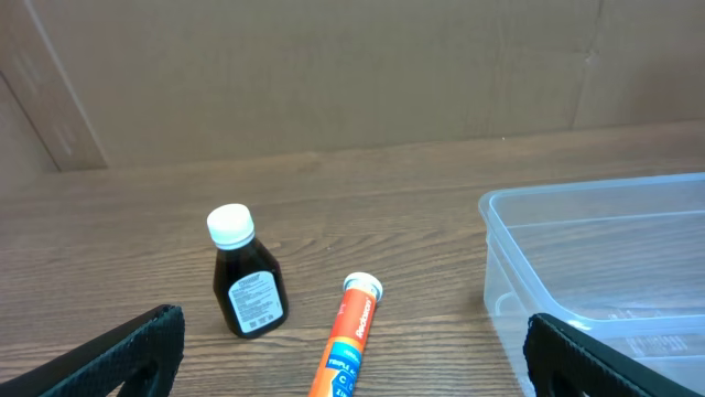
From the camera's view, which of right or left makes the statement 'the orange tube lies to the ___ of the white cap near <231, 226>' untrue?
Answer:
left
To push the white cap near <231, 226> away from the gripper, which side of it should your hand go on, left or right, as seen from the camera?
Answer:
right
